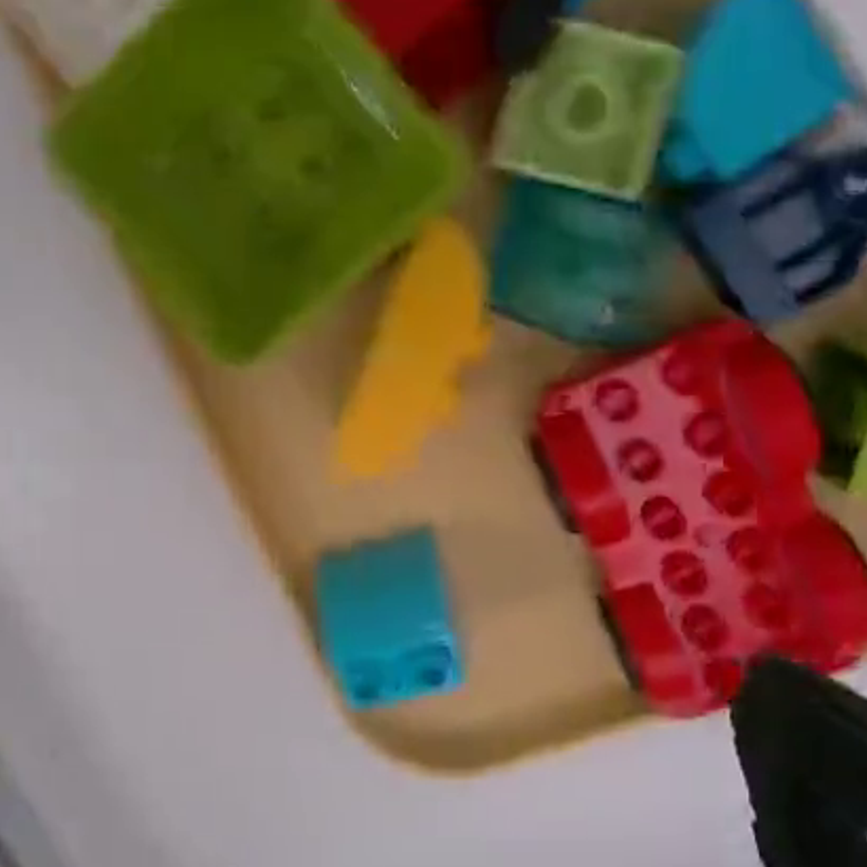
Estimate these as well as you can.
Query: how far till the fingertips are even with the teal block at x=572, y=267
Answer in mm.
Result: roughly 113 mm
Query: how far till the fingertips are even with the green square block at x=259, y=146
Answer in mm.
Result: roughly 125 mm
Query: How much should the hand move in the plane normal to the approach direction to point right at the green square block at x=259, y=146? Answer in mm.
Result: 18 mm left; 42 mm up
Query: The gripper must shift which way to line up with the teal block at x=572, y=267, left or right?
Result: right
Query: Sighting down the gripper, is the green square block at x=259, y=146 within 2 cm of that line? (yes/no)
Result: no
